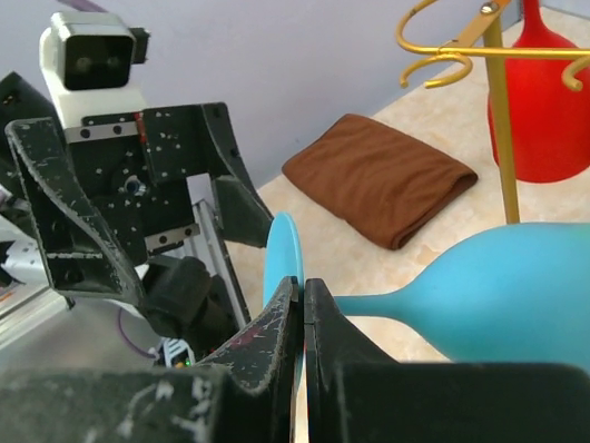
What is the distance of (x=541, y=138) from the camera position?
0.307m

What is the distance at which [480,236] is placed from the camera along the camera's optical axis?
0.610 ft

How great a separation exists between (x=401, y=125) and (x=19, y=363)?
0.766m

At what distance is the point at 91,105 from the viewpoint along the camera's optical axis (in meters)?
0.279

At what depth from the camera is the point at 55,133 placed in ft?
0.805

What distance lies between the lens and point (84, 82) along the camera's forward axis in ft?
0.899

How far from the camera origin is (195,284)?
520mm

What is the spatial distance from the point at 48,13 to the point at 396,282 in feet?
1.891

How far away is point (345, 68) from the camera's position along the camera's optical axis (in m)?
0.770

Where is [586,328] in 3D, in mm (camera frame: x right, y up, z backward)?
(108, -40, -154)

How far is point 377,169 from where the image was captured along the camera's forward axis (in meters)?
0.658

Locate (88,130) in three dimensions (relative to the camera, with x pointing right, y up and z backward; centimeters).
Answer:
(-12.5, 5.5, -26.9)

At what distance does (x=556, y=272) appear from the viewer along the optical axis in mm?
163

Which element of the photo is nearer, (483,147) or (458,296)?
(458,296)

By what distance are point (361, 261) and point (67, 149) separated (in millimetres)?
400

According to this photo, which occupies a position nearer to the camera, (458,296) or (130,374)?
(130,374)

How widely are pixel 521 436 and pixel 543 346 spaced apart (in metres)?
0.151

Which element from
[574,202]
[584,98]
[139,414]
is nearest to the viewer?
[139,414]

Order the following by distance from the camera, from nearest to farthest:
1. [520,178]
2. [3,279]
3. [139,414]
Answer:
[139,414] → [520,178] → [3,279]

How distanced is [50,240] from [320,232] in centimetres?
43.6

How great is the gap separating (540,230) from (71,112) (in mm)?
267

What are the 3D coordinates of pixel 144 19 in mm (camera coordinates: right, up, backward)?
(-214, 288, -628)
